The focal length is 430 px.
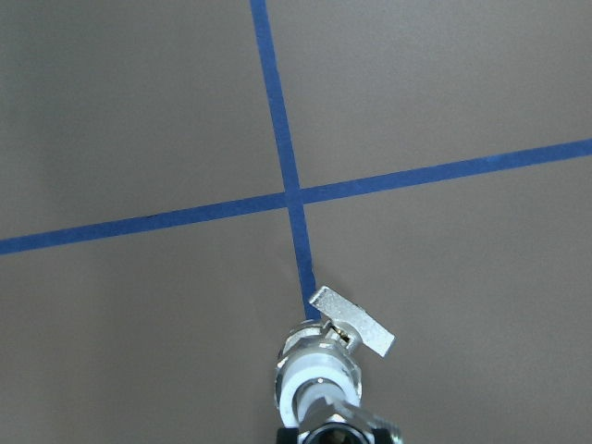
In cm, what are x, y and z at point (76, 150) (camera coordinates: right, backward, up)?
(-14.7, -28.5, 4.7)

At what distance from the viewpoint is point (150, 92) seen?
28.2 cm

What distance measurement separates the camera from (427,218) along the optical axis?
0.885 feet

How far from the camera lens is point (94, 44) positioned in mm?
285

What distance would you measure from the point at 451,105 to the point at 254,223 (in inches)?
5.74

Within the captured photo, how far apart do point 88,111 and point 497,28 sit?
27.1 centimetres

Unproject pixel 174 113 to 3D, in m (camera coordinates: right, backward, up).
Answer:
(-0.080, -0.281, 0.071)

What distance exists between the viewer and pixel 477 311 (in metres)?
0.267

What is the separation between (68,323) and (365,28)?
0.275m

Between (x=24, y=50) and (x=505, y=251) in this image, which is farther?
(x=24, y=50)

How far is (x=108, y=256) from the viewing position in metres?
0.283

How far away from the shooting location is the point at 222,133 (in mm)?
279

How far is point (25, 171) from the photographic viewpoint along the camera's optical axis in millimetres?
287

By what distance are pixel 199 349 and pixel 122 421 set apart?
0.232 ft

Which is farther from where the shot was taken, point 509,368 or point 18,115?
point 18,115

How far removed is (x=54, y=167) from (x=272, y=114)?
0.151 m

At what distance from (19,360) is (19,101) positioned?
0.175m

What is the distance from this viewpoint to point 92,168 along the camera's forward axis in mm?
284

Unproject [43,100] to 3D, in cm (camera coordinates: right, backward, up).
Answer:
(-17.0, -28.7, 8.1)

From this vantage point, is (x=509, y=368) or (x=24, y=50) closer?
(x=509, y=368)

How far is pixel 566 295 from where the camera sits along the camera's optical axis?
0.264 m
